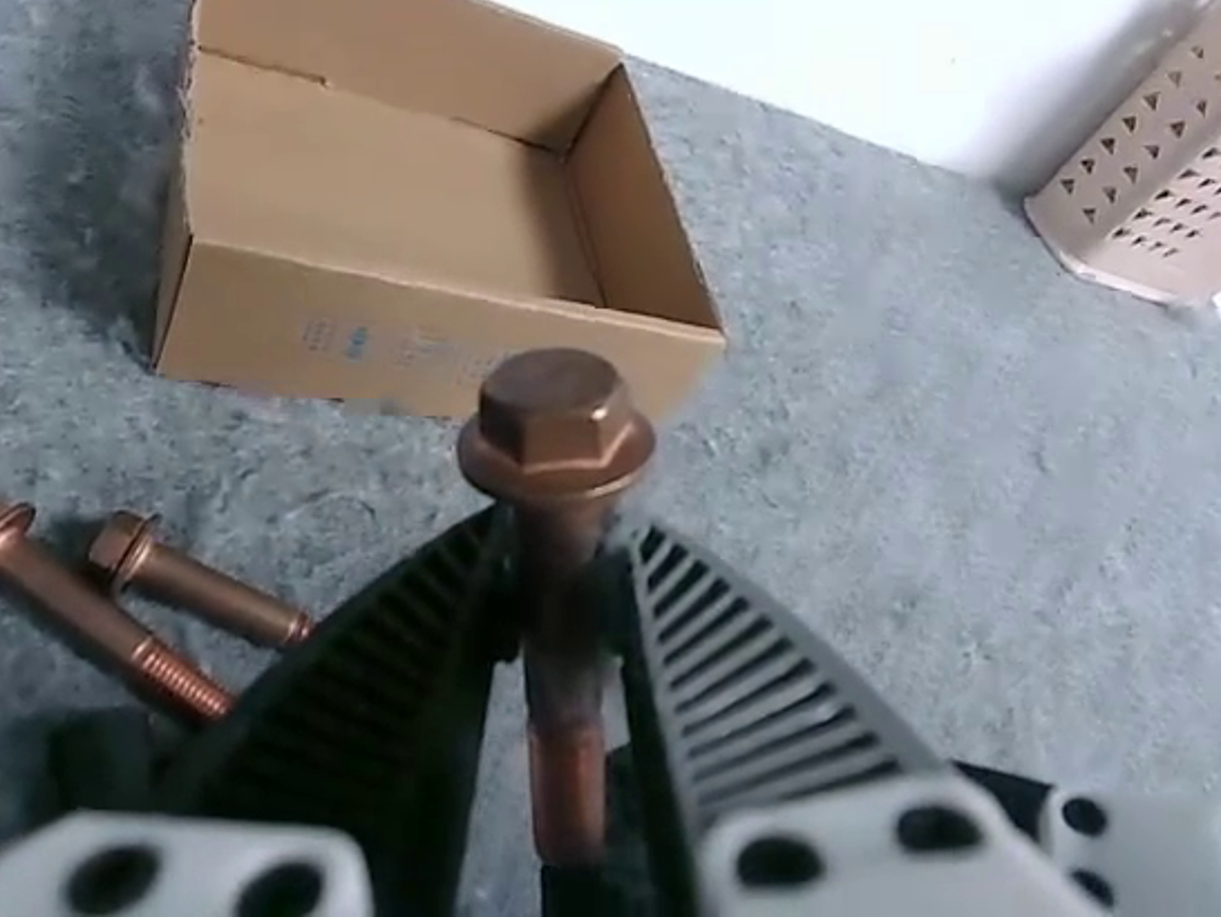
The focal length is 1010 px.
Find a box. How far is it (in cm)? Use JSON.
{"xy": [417, 323], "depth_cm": 26.3}
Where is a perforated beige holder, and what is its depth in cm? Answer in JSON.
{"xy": [1199, 146], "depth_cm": 55.5}
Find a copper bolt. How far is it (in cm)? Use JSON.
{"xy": [553, 432], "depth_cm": 9.8}
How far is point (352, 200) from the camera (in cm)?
33.8
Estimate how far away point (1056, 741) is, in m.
0.331
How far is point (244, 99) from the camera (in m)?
0.346
